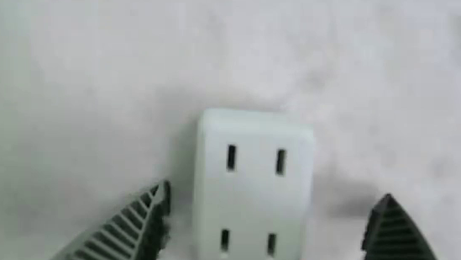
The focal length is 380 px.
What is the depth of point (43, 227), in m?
0.143
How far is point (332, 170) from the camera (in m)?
0.132
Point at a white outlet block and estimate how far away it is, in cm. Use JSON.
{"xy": [253, 204], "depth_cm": 11.4}
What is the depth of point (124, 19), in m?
0.117
